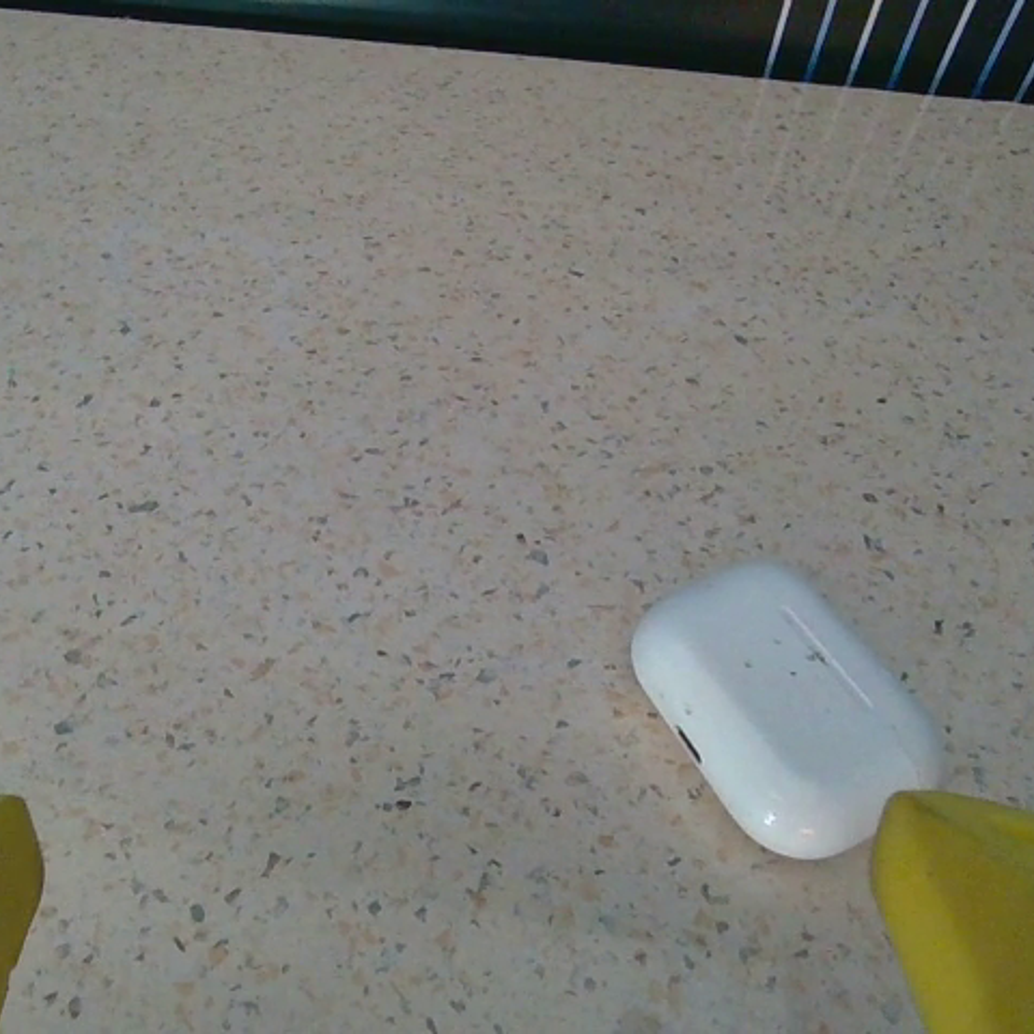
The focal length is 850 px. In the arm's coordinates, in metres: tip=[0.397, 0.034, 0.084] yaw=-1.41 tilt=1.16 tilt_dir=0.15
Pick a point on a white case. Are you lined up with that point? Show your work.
White case: at (785, 705)
Going straight down, the gripper lands at: (441, 985)
Gap right in the image ≈ 0.065 m
Gap up in the image ≈ 0.043 m
Image right, in the arm's axes = (cos(yaw), sin(yaw)) = (cos(-1.41), sin(-1.41)) = (0.160, -0.987)
Image up, in the arm's axes = (-sin(yaw), cos(yaw)) = (0.987, 0.160)
Move = gap right × image right + gap up × image up = 0.065 × (0.160, -0.987) + 0.043 × (0.987, 0.160) = (0.053, -0.057) m
Goal = tip + move = (0.397, 0.034) + (0.053, -0.057) = (0.450, -0.023) m
Distance to move = √(0.053² + (-0.057)²) = 0.078 m
Lined up (within 0.02 m)? 0.078 ≥ 0.02, so no
